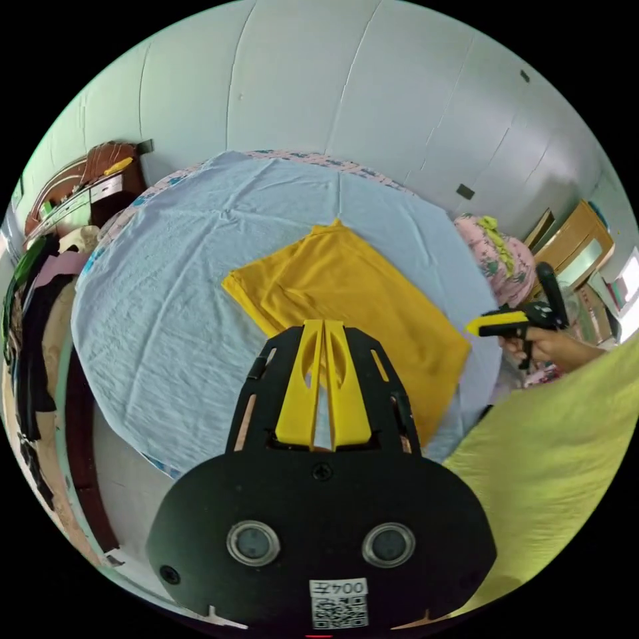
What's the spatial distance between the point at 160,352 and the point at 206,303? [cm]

10.7

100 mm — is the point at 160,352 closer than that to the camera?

No.

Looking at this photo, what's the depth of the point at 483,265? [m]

0.995

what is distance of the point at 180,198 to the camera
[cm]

38.3

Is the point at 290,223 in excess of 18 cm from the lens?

Yes.

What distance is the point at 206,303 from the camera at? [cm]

26.9

